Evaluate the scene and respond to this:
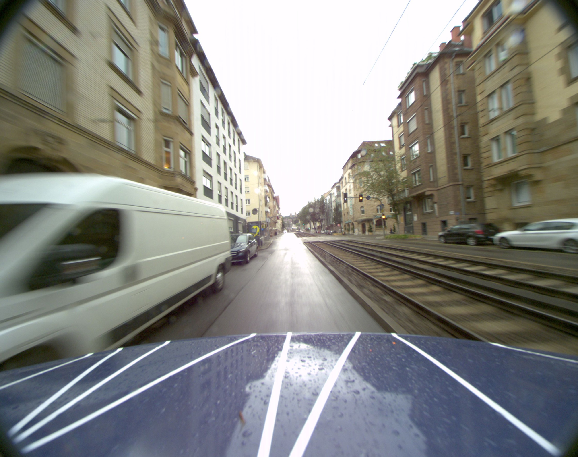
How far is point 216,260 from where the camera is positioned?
5.30 meters

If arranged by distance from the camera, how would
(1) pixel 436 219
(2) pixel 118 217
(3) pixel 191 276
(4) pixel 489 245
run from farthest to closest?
(1) pixel 436 219 → (4) pixel 489 245 → (3) pixel 191 276 → (2) pixel 118 217

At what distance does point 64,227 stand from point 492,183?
870 inches

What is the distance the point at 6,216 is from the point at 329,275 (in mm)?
7885

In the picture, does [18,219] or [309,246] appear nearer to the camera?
[18,219]

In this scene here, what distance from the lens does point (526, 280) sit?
6345 mm

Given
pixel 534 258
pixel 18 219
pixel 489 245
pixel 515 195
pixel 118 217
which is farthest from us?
pixel 515 195

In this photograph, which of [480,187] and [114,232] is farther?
[480,187]

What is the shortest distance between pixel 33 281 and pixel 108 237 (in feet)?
3.84

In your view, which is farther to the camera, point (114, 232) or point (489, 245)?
point (489, 245)

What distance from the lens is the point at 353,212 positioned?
172 feet

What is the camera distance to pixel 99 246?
2.58m

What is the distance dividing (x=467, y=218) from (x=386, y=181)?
349 inches

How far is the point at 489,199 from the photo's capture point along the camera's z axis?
1634cm

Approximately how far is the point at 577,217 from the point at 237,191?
2809 centimetres

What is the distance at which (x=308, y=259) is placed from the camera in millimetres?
14388

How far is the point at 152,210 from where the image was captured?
10.4 feet

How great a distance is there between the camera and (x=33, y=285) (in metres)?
1.57

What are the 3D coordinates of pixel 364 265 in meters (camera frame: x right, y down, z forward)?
(3.90, 1.83, 10.74)

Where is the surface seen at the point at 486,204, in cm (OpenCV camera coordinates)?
(1604, -212, 1654)

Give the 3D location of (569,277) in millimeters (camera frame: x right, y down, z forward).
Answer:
(8686, 1463, 6317)

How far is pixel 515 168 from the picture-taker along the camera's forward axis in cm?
1367

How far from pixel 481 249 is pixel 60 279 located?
62.5 feet
